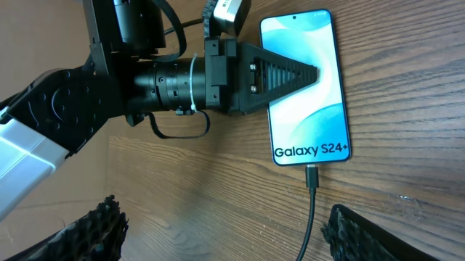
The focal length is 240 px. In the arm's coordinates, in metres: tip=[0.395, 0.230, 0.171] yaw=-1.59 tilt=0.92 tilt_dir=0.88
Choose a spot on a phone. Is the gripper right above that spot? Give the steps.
Phone: at (307, 114)
Going straight down, the gripper lands at: (369, 178)
Error right in the image ~ -0.049 m
Error up in the image ~ 0.063 m
Image right, in the arm's axes = (cos(yaw), sin(yaw)) = (cos(-1.59), sin(-1.59)) = (-0.019, -1.000)
Image up, in the arm's axes = (-sin(yaw), cos(yaw)) = (1.000, -0.019)
Move = error right * image right + error up * image up = -0.049 * (-0.019, -1.000) + 0.063 * (1.000, -0.019) = (0.064, 0.048) m
Goal = tip + move = (0.395, 0.230) + (0.064, 0.048) = (0.459, 0.278) m
Length of the move = sqrt(0.064**2 + 0.048**2) = 0.080 m
Lined up (within 0.02 m)? 0.080 >= 0.02, so no
